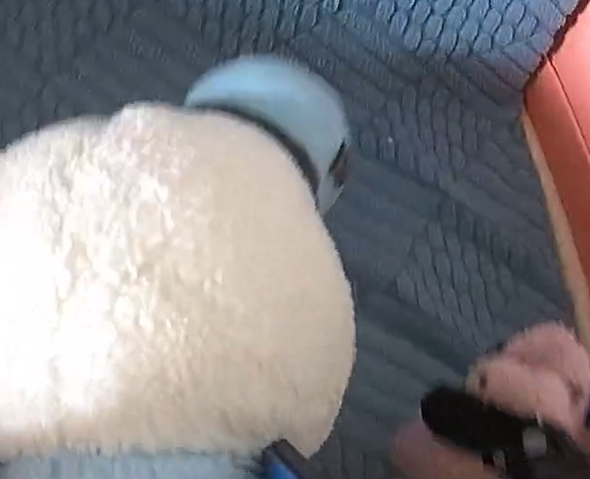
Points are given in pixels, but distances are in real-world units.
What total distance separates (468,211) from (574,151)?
6.8cm

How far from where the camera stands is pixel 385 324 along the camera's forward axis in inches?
12.77

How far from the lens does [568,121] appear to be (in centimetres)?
32.3

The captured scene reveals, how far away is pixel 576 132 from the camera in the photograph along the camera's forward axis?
12.67 inches

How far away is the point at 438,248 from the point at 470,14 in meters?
0.127

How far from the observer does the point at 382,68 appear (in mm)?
291

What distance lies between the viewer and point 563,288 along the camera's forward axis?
347 millimetres

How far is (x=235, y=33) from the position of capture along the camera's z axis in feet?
0.860

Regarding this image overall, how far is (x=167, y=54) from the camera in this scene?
0.866 feet

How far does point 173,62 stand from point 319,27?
0.204 feet

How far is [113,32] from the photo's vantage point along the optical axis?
249 millimetres

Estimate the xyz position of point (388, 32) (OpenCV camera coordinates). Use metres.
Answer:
(0.042, -0.087, 0.272)

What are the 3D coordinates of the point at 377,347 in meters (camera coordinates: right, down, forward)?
(0.041, 0.051, 0.319)

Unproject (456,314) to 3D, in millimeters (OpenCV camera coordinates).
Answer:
(84, 36, 336)

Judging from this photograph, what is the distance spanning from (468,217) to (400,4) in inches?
5.35

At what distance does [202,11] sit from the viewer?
0.816 ft

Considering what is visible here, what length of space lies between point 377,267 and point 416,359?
4.9 centimetres
